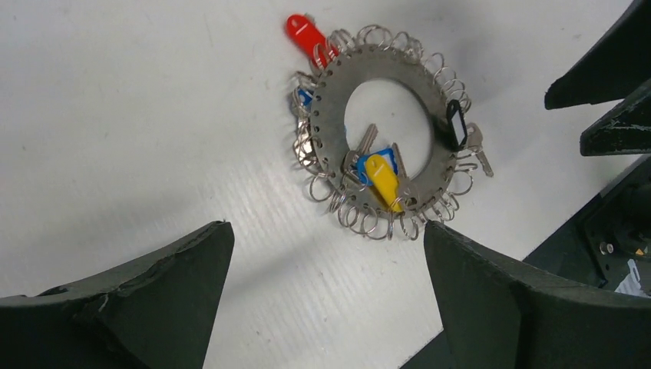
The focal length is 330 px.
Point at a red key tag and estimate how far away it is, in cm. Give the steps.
Location: (310, 40)
Edges: (300, 48), (319, 31)
Apparent span = √((319 - 300)² + (48 - 31)²) = 25 px
True span ≈ 1.9 cm
Distance = focal length × true span / apparent span = 330 × 1.9 / 25 = 25.1 cm
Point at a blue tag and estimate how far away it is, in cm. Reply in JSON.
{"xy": [385, 153], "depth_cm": 25.5}
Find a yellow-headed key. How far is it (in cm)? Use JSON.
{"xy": [383, 177], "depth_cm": 24.5}
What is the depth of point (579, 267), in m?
0.337
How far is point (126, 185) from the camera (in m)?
0.195
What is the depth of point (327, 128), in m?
0.243
